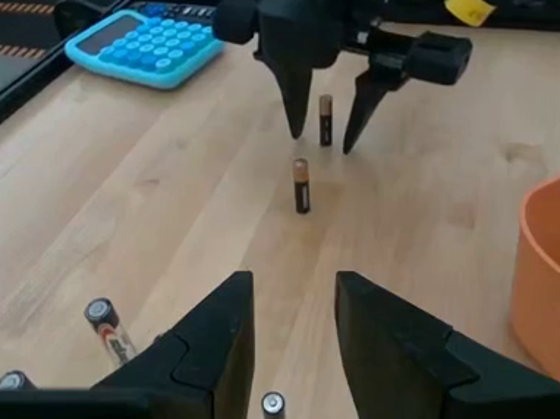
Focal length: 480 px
Operator: Can you tell me the distance from the gripper's fingers to the standing battery at (326, 119)? Tell me briefly.
Robot: 28.8 cm in a straight line.
